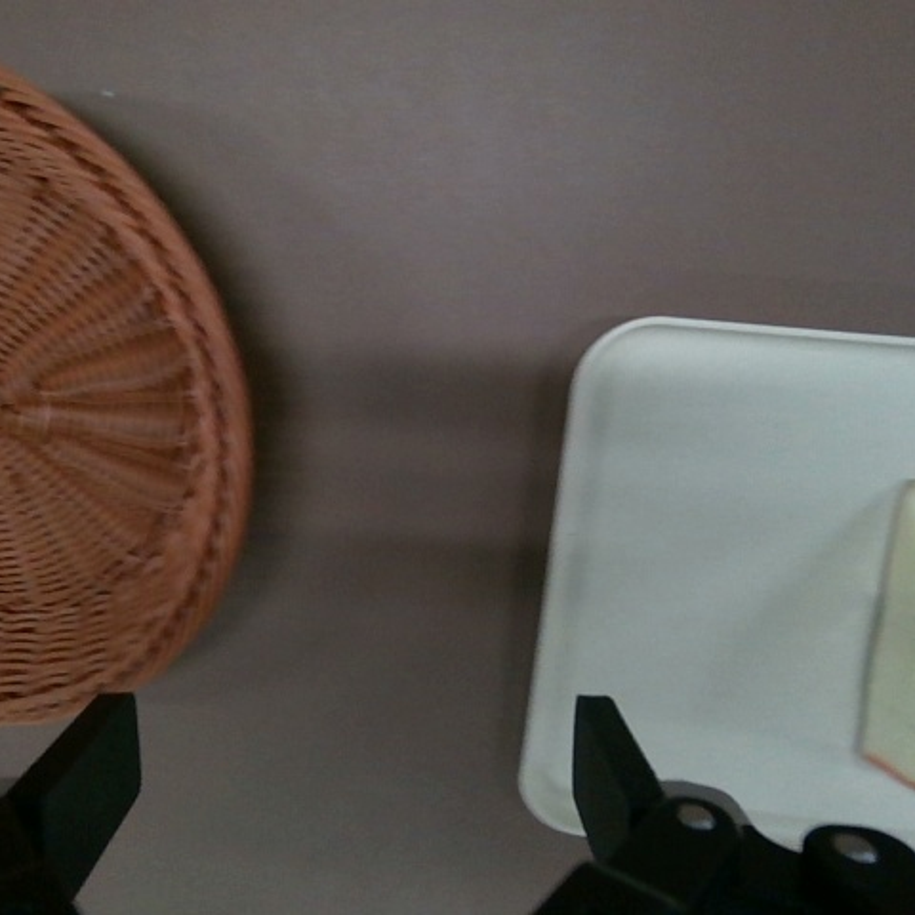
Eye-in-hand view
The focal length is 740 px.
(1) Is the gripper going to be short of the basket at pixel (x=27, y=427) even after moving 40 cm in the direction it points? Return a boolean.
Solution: false
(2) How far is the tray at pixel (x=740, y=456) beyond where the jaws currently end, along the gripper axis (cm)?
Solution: 17.1 cm
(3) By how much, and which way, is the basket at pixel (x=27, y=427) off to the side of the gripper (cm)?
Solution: left 16.8 cm
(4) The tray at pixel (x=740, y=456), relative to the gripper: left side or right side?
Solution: right
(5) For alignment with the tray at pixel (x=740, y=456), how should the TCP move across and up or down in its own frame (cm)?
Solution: right 15.7 cm; up 2.9 cm
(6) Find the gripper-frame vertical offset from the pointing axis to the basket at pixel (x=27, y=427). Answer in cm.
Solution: up 4.0 cm
